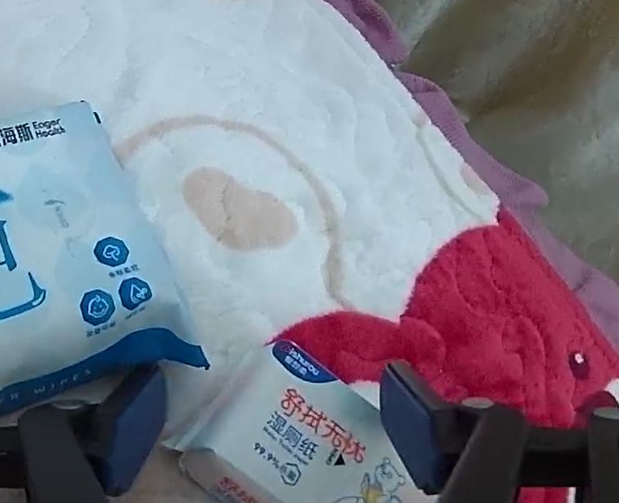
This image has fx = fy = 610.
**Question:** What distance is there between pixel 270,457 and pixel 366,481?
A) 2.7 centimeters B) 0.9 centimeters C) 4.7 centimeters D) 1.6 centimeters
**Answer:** A

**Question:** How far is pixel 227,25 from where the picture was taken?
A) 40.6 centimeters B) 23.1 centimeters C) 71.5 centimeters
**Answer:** B

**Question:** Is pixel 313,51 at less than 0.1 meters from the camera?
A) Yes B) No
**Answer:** B

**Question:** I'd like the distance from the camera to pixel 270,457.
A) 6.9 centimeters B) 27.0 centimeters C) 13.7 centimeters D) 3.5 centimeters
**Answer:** C

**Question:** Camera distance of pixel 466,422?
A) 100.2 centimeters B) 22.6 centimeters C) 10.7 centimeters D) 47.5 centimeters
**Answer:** C

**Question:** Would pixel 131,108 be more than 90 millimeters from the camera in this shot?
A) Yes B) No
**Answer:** A

